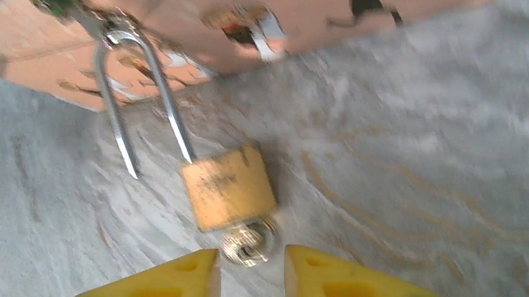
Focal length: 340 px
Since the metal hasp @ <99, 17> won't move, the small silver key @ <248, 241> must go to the left in the image to meet it.
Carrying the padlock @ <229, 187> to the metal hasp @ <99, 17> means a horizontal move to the left in the frame.
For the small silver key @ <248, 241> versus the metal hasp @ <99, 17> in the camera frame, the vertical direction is down.
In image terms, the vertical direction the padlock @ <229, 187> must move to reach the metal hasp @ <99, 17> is up.
